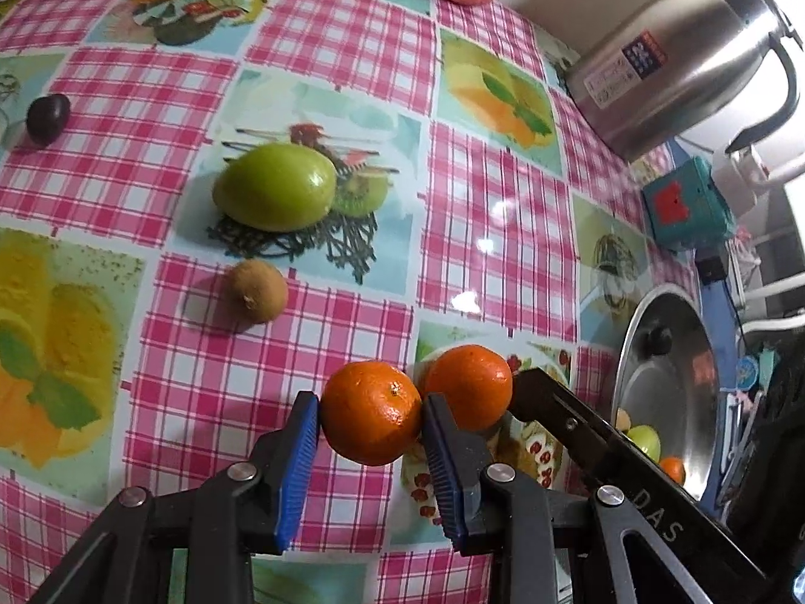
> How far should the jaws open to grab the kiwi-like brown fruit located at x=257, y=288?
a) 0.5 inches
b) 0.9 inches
b
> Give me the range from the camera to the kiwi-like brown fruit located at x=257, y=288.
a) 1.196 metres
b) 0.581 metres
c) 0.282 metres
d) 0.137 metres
d
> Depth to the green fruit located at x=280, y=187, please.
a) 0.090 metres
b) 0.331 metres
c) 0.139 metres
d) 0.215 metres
c
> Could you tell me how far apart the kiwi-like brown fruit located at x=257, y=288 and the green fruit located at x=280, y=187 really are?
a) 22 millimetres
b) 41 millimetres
b
